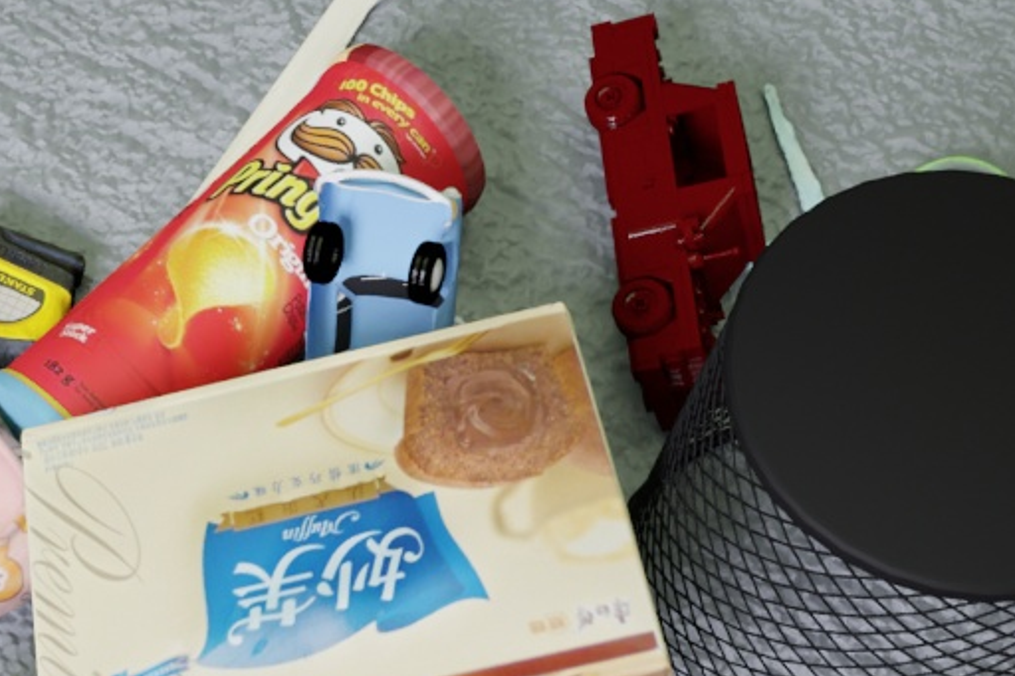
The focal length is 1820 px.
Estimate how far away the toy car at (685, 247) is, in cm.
75.9
